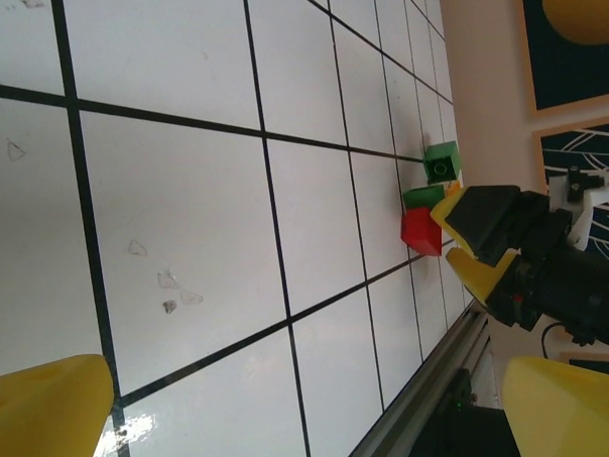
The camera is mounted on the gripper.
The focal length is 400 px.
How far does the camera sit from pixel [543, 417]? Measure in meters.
0.080 m
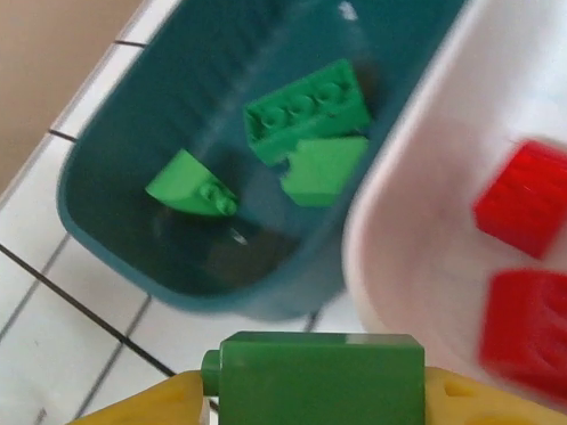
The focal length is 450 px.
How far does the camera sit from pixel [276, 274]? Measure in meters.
0.154 m
